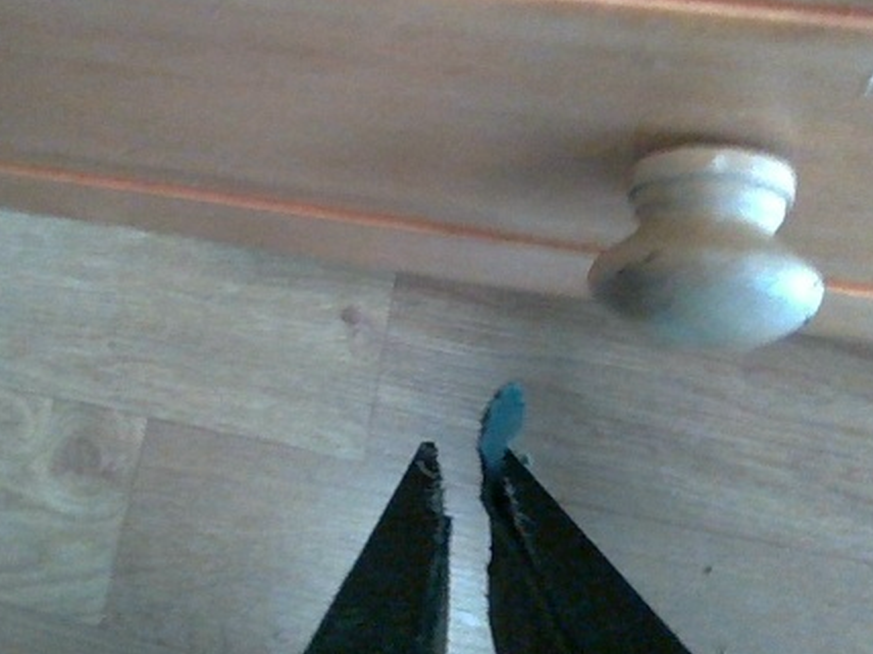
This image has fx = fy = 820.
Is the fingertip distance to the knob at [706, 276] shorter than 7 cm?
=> yes
